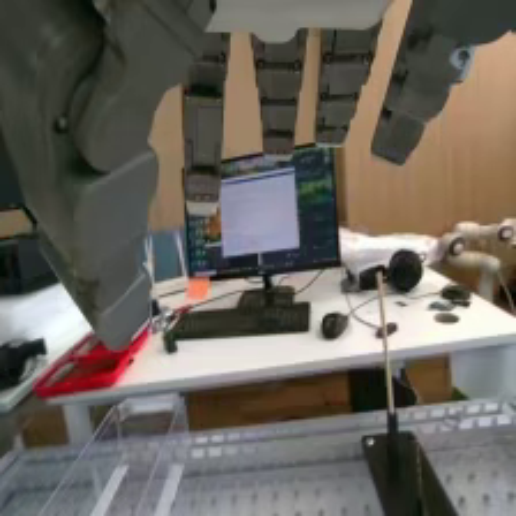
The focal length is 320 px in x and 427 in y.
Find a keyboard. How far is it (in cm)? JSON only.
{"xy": [293, 319], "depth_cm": 94.5}
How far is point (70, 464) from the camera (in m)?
0.463
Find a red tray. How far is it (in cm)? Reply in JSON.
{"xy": [88, 367], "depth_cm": 85.9}
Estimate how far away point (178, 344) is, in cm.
94.6
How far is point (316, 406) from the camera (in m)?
1.868
